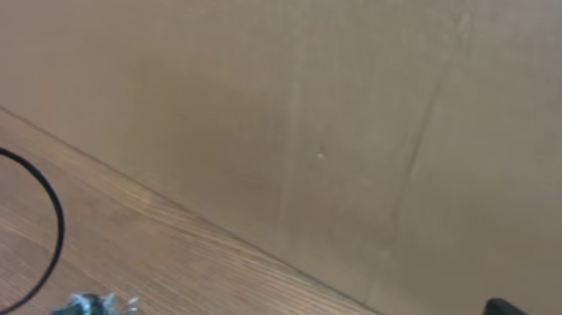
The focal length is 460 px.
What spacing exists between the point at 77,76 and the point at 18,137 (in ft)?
0.825

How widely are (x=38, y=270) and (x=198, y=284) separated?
22.3 cm

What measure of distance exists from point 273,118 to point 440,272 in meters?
0.256

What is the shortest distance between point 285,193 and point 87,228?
33.0 centimetres

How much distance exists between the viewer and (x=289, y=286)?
2.094 feet

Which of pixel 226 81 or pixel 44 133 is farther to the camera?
pixel 44 133

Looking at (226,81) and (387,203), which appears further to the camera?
(226,81)

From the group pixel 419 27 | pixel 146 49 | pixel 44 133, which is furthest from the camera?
pixel 44 133

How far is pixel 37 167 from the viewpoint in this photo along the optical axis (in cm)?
80.1

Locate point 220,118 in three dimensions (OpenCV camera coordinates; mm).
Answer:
(-74, -49, 568)

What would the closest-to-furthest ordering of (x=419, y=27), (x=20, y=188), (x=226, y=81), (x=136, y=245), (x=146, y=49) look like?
(x=419, y=27) → (x=226, y=81) → (x=146, y=49) → (x=136, y=245) → (x=20, y=188)

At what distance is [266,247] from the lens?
669mm

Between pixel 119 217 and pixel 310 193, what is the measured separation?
0.337 m

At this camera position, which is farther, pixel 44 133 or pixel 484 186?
pixel 44 133

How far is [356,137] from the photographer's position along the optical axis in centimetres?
46.7

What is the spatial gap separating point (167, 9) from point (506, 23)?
1.164 ft

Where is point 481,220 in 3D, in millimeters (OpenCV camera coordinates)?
(197, 62, 437)

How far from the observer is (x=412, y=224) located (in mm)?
491

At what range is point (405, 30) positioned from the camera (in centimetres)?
37.4

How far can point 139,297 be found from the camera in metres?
0.620

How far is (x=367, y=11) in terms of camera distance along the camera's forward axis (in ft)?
1.258

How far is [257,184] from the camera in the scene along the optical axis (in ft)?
1.974

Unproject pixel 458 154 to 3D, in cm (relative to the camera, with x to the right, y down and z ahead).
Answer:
(16.4, -0.3, 41.1)
